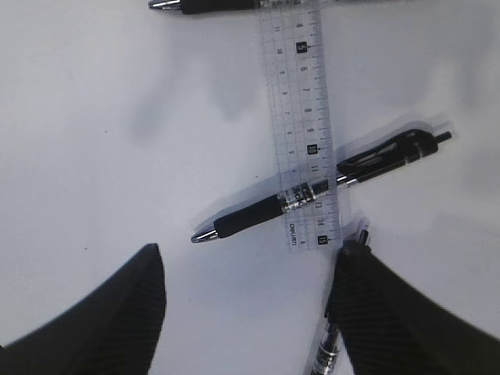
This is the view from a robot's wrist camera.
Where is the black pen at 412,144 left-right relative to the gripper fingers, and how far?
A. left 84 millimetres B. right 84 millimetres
B
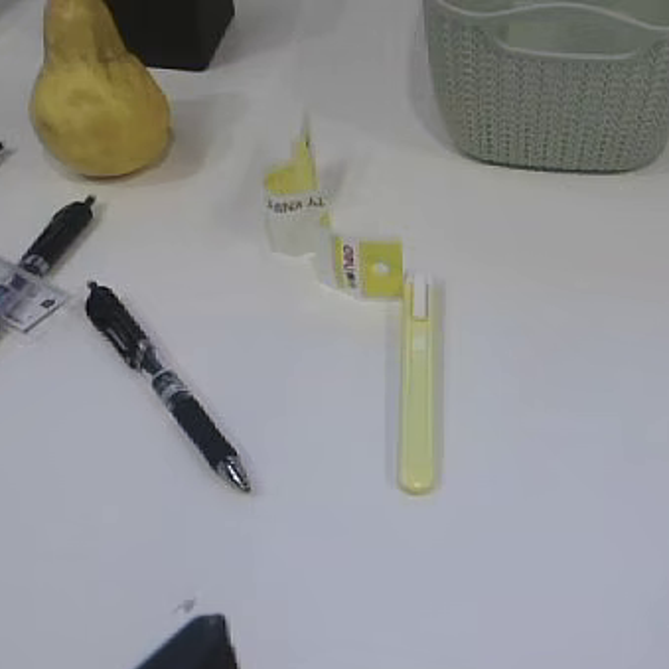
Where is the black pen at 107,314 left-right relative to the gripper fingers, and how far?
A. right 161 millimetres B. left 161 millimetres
B
